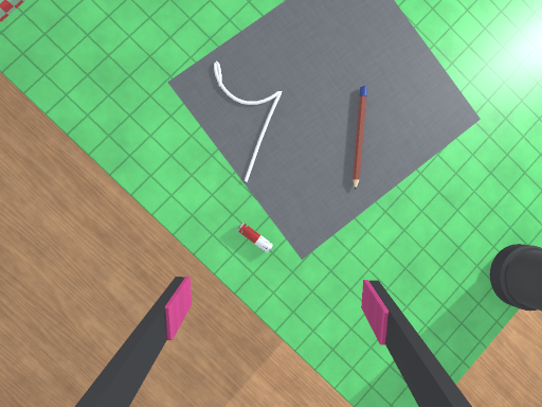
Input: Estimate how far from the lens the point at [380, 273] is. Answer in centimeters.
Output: About 40.0 centimeters.
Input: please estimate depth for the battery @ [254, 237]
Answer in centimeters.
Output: About 37.3 centimeters.
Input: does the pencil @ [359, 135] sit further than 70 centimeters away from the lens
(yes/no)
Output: No.
